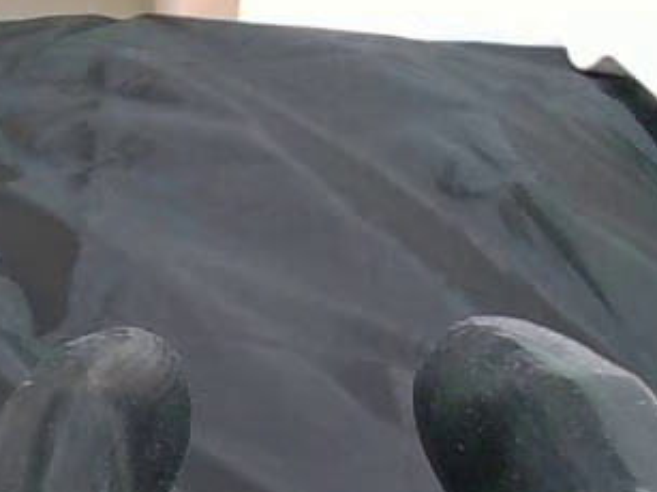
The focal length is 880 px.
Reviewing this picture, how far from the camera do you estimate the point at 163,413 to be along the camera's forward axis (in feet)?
0.287

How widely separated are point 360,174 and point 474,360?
0.292 m

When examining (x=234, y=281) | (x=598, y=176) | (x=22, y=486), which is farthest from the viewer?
(x=598, y=176)

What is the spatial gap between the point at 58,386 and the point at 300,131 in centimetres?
33.4

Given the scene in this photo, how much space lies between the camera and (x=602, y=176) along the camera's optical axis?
42.7 cm

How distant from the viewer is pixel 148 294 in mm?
285

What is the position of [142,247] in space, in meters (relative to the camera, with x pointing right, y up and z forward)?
(-0.066, -0.001, 0.307)

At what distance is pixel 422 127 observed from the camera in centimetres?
43.2

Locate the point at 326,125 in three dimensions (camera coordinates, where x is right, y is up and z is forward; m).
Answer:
(-0.002, 0.055, 0.415)

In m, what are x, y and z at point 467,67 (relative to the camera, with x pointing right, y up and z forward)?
(0.077, 0.100, 0.520)

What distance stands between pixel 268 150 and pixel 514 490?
0.315 metres

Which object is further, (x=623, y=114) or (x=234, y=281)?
(x=623, y=114)

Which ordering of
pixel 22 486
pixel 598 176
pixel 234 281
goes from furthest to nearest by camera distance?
pixel 598 176
pixel 234 281
pixel 22 486

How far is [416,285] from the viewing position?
0.317 meters

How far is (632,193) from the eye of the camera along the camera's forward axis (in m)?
0.417

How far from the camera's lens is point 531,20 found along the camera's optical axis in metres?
0.600

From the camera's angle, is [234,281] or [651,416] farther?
[234,281]

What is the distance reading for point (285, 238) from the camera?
1.070 ft

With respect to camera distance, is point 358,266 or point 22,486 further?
point 358,266

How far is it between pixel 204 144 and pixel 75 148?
2.15 inches

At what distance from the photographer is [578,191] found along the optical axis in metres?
0.408

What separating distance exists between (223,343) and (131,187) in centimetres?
9.9

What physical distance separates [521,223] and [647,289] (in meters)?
0.056
